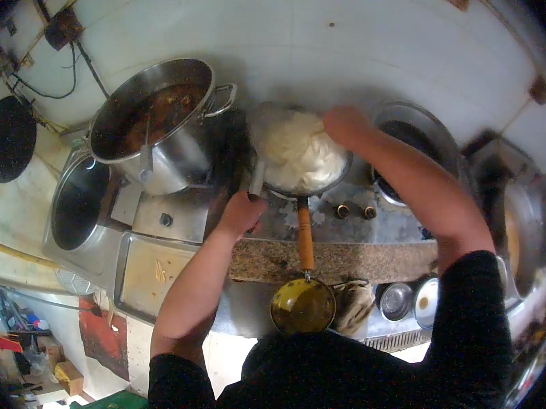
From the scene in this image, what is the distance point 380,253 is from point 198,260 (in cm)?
59.6

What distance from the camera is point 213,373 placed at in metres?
1.077

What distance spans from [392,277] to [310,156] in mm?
509

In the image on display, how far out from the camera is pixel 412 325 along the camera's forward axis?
58.7cm

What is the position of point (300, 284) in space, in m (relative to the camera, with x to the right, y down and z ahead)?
(0.085, 0.245, 0.609)

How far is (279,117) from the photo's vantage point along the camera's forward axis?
2.042ft

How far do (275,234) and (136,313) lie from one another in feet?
2.075

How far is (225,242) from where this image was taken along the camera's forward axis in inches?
14.62

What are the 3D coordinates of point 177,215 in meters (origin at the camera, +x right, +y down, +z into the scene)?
(-0.335, 0.041, 0.685)

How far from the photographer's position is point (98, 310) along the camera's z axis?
3.734 feet

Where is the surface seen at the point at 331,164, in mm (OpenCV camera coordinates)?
(164, -111, 559)

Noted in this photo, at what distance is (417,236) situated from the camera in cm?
61.0

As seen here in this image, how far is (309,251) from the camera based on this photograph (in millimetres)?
445

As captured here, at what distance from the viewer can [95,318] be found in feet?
3.520

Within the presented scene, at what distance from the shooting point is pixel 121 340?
1.143 meters
